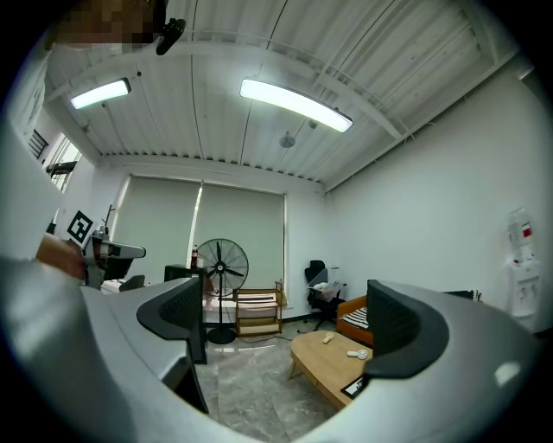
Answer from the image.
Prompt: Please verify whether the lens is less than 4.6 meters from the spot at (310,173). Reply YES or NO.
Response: YES

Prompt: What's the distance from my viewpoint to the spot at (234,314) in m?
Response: 1.73 meters

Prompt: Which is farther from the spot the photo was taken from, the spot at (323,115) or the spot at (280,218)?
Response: The spot at (280,218)

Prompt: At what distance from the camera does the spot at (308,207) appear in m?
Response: 2.80 meters

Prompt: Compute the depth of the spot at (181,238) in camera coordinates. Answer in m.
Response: 2.01 meters

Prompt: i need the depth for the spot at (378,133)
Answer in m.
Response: 1.51 meters

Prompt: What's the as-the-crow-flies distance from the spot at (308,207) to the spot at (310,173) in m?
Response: 0.73 meters

